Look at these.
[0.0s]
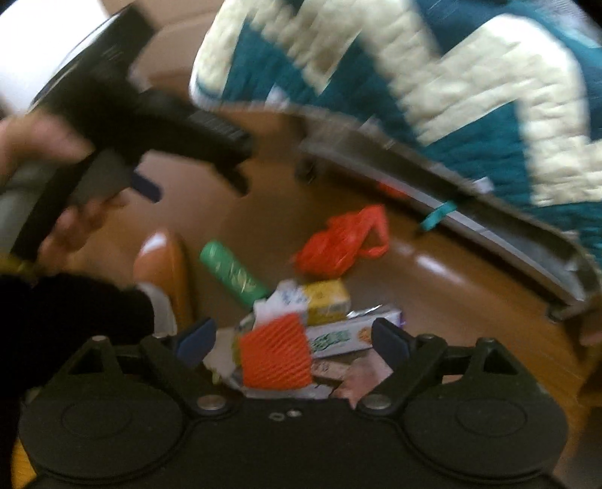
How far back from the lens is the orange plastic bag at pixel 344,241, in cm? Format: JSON {"answer_cm": 42.5}
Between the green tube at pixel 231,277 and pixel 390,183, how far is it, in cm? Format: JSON {"answer_cm": 28.7}
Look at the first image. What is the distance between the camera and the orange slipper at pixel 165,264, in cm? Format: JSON {"answer_cm": 47.2}
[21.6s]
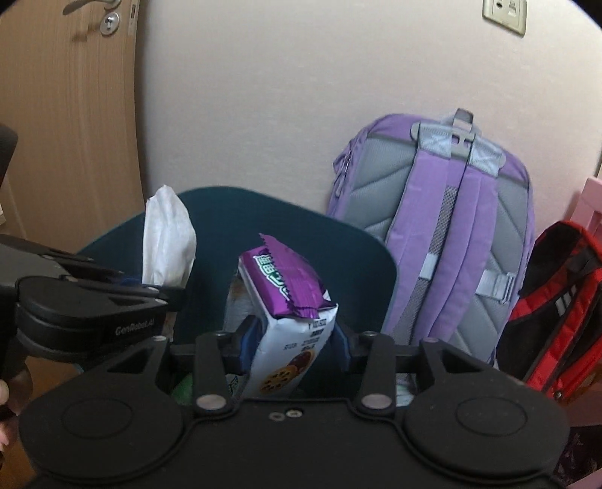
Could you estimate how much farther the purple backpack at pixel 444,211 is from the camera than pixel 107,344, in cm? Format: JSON {"answer_cm": 25.0}
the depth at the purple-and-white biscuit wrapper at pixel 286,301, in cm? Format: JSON {"answer_cm": 11.6}
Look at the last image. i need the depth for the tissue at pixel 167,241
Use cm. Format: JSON {"answer_cm": 18.7}
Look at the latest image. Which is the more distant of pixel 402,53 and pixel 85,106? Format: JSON {"answer": "pixel 85,106"}
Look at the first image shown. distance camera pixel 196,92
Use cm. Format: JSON {"answer_cm": 32.8}
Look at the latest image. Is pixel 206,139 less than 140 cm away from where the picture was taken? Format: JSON {"answer": true}
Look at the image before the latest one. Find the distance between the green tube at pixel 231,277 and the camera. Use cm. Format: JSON {"answer_cm": 44.5}
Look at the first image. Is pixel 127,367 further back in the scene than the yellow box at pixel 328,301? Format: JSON {"answer": false}
